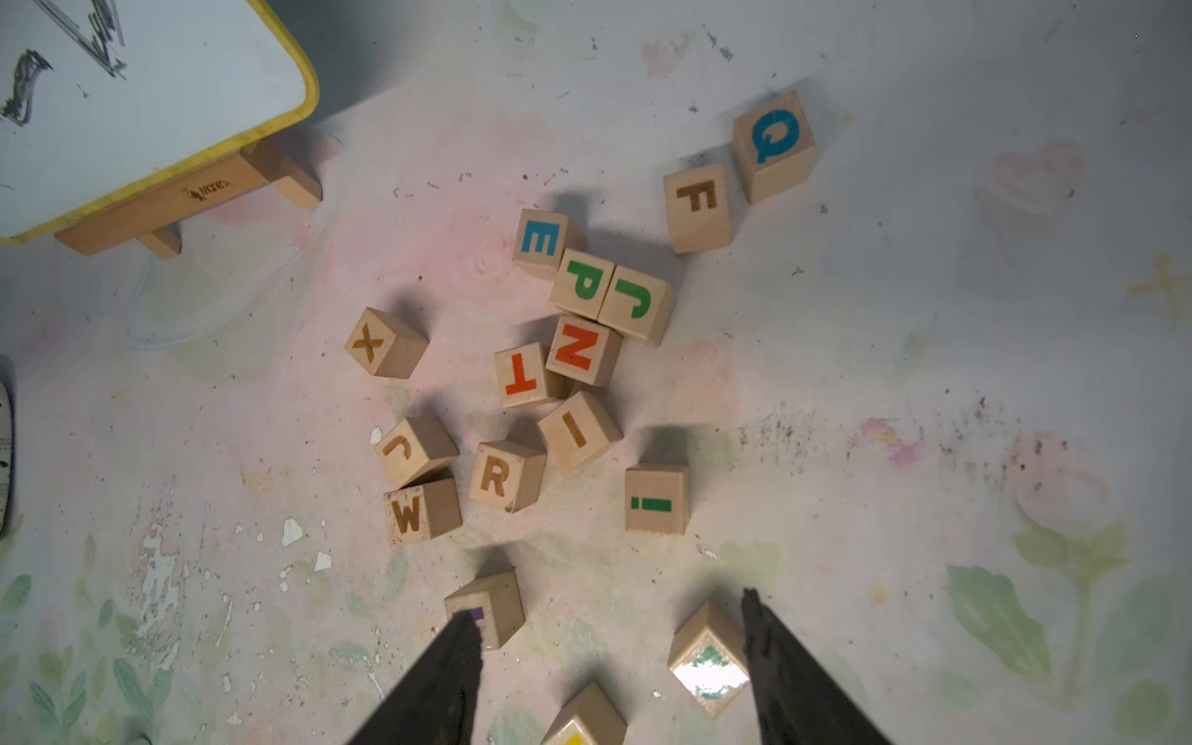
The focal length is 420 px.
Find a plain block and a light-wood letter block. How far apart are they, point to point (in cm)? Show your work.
Plain block: at (506, 474), depth ≈ 23.1 cm
Light-wood letter block: at (387, 345), depth ≈ 25.9 cm
Gap across the image ≈ 10.6 cm
Depth gap = 25.9 − 23.1 = 2.8 cm
Distance = √(gap across the image² + depth gap²) = √(10.6² + 2.8²) = 11.0 cm
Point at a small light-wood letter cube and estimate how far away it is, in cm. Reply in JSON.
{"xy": [490, 598], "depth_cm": 23.2}
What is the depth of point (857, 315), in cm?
21.3
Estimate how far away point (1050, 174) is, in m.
0.19
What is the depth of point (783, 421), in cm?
22.0
